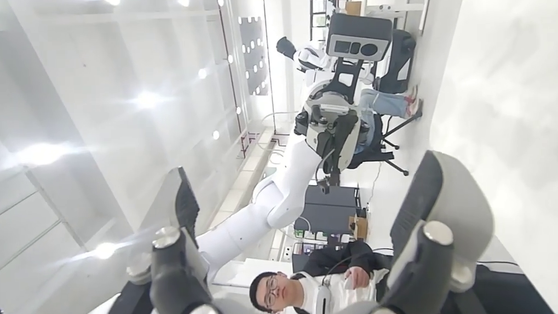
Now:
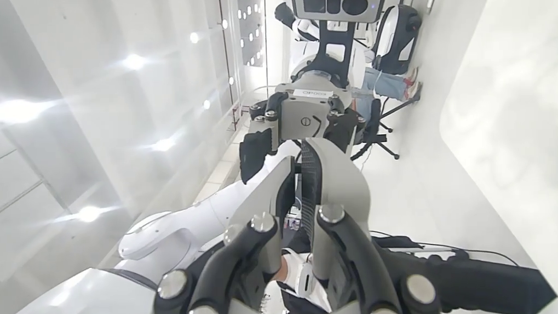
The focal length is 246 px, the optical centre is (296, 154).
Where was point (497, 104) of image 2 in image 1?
[473, 120]
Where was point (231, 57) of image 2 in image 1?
[237, 88]
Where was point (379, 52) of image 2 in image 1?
[378, 74]
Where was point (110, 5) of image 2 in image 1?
[126, 51]
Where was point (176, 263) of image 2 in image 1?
hidden
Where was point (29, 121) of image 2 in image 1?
[51, 163]
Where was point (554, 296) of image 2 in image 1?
out of view
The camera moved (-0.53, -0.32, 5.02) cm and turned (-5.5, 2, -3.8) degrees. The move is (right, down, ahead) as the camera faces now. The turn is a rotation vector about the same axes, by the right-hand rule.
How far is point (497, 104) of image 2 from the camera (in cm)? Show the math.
Same point in image 1: (473, 120)
Lens distortion: small
With the camera's turn undone = (473, 120) rotated by (5.5, -2, 3.8) degrees = (465, 108)
Shift in x = 465 - 497 = -32 px
Pixels from centre = 465 - 296 = 169 px
Depth = (focal length * move right - pixels from centre * move ahead) / shift = (246 * (-0.53) - 169 * 5.02) / (-32) = (-130.38 - 848.38) / (-32) = -978.76 / (-32) = 30.6 cm
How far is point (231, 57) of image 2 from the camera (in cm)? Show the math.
Same point in image 1: (237, 88)
Lens distortion: small
With the camera's turn undone = (237, 88) rotated by (5.5, -2, 3.8) degrees = (231, 57)
Shift in x = 231 - 231 = 0 px, too small to triangulate
Depth by eye: about 603.0 cm
